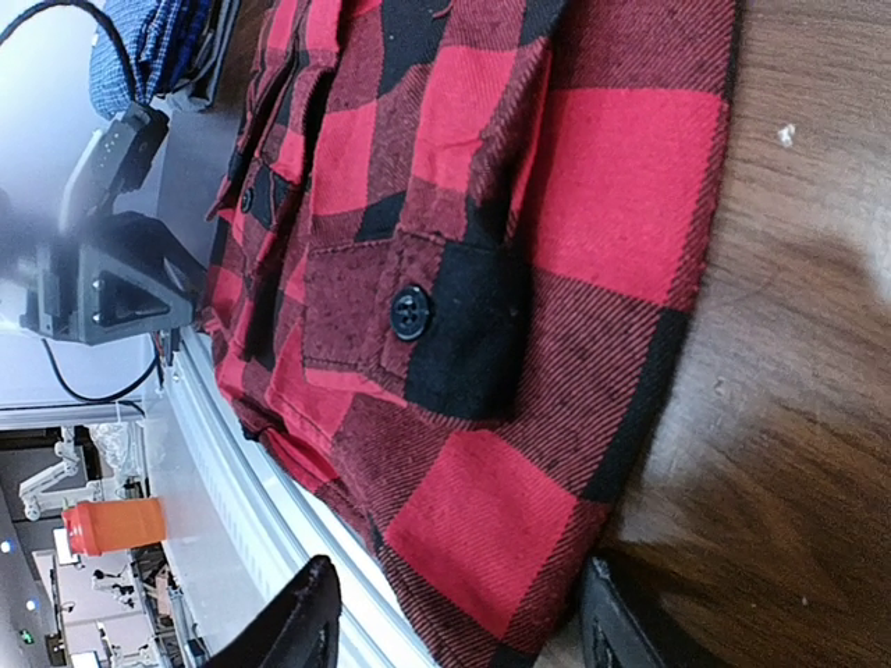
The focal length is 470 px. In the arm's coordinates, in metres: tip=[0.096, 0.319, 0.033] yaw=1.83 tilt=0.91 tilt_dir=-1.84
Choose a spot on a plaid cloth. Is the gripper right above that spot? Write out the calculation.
Plaid cloth: pixel (487, 515)
Going straight down, the gripper lands at: (471, 578)
Gap right in the picture ≈ -0.001 m
Gap up in the picture ≈ 0.014 m
Picture right, in the arm's axes = (cos(yaw), sin(yaw)) = (cos(1.83), sin(1.83)) = (-0.256, 0.967)
Picture up, in the arm's axes = (-sin(yaw), cos(yaw)) = (-0.967, -0.256)
Move = gap right * picture right + gap up * picture up = -0.001 * (-0.256, 0.967) + 0.014 * (-0.967, -0.256) = (-0.013, -0.005) m
New position = tip + move = (0.096, 0.319) + (-0.013, -0.005) = (0.083, 0.314) m
Length of the move = sqrt((-0.013)^2 + (-0.005)^2) = 0.014 m
Lined up (within 0.02 m)? 0.014 < 0.02, so yes
